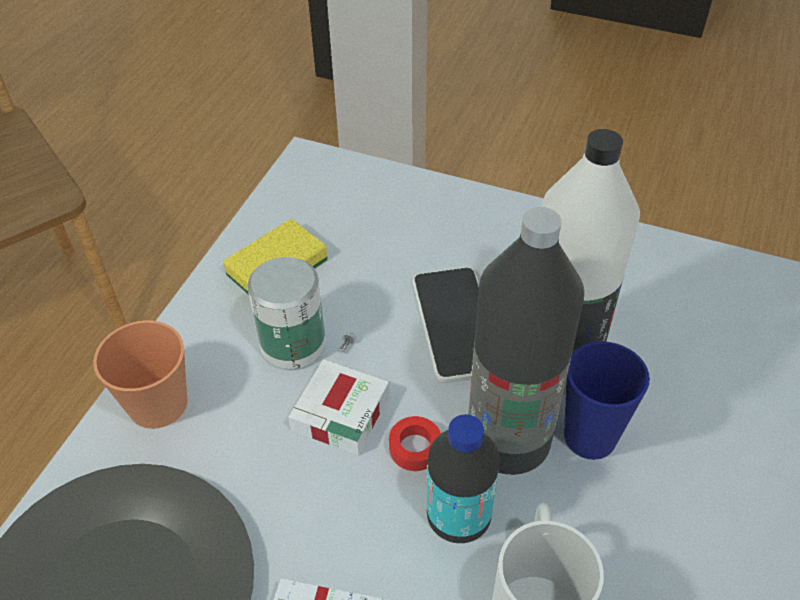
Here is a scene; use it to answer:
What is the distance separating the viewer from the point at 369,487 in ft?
2.853

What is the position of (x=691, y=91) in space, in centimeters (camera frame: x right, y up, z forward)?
(91.6, 65.5, 273.6)

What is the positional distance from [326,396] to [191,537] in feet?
0.631

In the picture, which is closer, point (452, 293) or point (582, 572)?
point (582, 572)

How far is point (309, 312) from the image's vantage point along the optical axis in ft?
2.980

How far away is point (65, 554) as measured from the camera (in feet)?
2.697

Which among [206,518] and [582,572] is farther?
[206,518]

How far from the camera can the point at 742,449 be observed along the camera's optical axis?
89.4 centimetres

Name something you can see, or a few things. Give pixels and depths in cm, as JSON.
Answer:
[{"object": "mug", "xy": [548, 563], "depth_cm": 77.7}, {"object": "cup", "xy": [605, 384], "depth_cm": 88.2}]

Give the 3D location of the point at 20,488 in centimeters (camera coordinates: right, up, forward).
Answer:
(-80.2, -39.8, 184.0)

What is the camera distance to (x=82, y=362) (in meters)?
2.058

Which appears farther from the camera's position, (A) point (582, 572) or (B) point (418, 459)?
(B) point (418, 459)

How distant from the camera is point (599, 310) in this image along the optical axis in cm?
84.0

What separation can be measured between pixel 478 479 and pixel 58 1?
2.982 m

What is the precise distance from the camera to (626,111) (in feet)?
8.768

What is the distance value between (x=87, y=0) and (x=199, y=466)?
107.65 inches

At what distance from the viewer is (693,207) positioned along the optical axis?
2.386 meters

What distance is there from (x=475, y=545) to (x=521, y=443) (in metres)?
0.106
